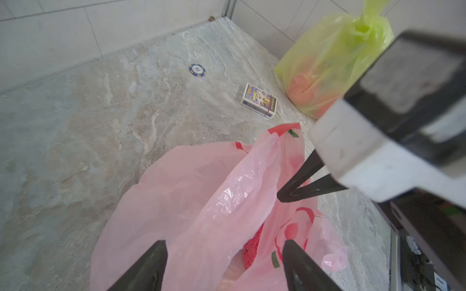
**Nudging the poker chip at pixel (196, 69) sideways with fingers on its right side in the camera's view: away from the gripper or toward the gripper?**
Away from the gripper

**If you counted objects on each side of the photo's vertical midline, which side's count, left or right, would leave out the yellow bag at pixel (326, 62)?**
Left

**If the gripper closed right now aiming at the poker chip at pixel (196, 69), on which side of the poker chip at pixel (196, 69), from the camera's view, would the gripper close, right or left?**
Right

